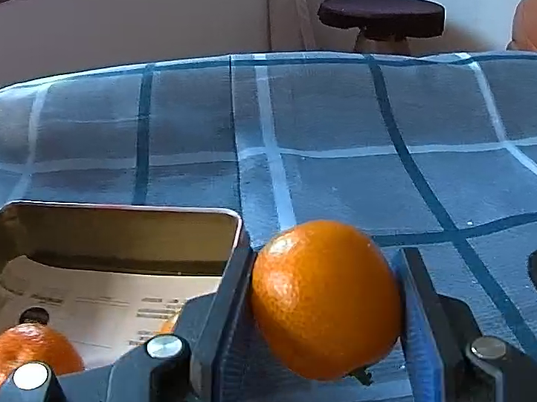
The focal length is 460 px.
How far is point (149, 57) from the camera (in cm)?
160.6
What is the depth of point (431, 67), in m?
0.43
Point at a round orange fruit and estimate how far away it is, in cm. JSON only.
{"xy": [326, 305], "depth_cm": 9.4}
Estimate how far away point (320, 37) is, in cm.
255.2
